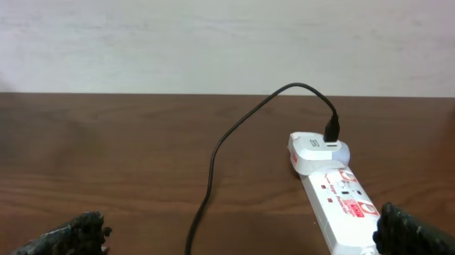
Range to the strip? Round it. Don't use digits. thirty centimetres
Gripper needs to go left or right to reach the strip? right
